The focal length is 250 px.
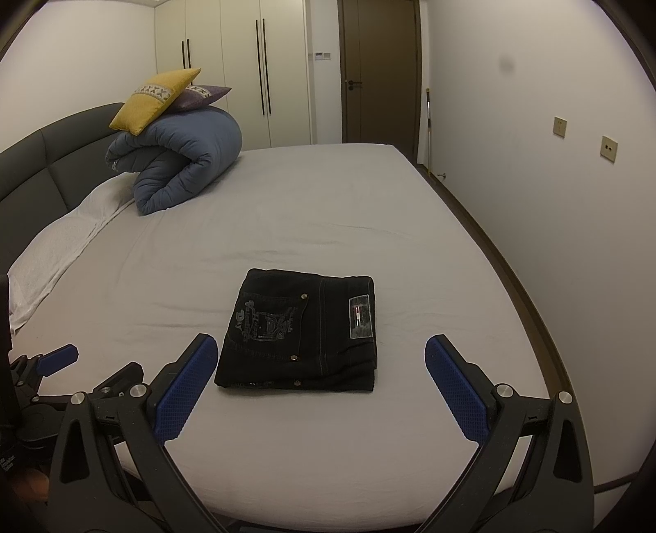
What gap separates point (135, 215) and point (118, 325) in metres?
0.666

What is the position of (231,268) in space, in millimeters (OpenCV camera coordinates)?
(-226, -9, 585)

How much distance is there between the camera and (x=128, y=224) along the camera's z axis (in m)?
0.814

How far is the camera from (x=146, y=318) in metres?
0.463

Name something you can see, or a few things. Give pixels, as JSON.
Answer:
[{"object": "grey-white bed sheet", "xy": [328, 238]}, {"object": "rolled blue duvet", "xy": [185, 164]}]

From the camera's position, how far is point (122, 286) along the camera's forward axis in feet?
1.769

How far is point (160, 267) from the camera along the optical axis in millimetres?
595

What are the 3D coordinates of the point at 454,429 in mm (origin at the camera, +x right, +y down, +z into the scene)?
(203, 246, 300)

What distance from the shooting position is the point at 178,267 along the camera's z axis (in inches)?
23.36

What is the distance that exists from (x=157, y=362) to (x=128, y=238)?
1.997 ft

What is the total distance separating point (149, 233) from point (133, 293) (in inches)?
12.31

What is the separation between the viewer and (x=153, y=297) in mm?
512

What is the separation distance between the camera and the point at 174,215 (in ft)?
2.683

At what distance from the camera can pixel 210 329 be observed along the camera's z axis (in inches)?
17.55

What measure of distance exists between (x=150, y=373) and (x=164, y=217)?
2.185 ft
